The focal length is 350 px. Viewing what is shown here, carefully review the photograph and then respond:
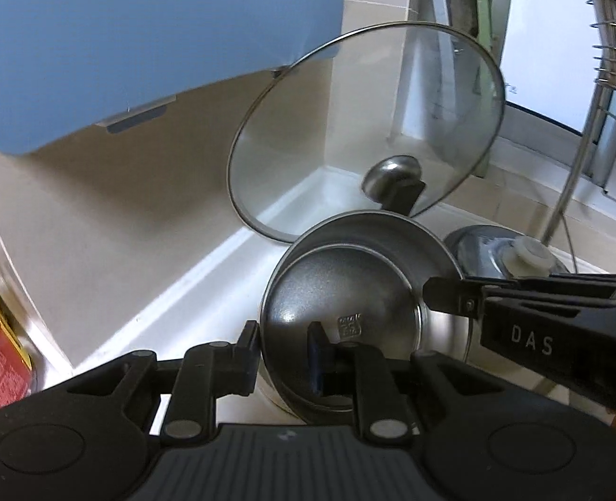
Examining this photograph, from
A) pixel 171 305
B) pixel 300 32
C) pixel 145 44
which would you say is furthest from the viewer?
pixel 171 305

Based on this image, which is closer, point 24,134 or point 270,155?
point 24,134

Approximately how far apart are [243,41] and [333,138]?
36.7 cm

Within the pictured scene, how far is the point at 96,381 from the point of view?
0.075 meters

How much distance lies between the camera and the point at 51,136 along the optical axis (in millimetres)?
104

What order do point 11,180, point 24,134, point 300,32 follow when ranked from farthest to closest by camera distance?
point 300,32
point 11,180
point 24,134

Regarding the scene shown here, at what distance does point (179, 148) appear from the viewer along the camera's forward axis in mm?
270

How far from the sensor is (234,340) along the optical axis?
0.352 meters

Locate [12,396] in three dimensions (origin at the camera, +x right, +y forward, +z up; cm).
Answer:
(-26.3, 21.4, -13.3)

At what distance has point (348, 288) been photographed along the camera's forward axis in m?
0.201

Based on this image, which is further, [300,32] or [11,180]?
[300,32]

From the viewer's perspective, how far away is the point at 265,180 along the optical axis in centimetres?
42.0

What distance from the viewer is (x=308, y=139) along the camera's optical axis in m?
0.487

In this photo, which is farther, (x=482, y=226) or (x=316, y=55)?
(x=482, y=226)

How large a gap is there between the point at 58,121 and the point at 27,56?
0.100ft

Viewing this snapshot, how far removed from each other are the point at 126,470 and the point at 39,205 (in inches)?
7.66

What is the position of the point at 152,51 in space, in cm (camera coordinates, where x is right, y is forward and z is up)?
(-6.8, 12.9, 9.0)

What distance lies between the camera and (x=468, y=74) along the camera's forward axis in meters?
0.400

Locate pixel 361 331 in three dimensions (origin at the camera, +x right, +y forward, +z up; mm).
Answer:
(31, 199, -47)

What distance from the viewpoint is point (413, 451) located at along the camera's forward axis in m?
0.057

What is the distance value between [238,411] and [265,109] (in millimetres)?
306

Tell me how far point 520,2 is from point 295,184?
518 millimetres

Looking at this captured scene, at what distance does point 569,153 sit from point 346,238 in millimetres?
555
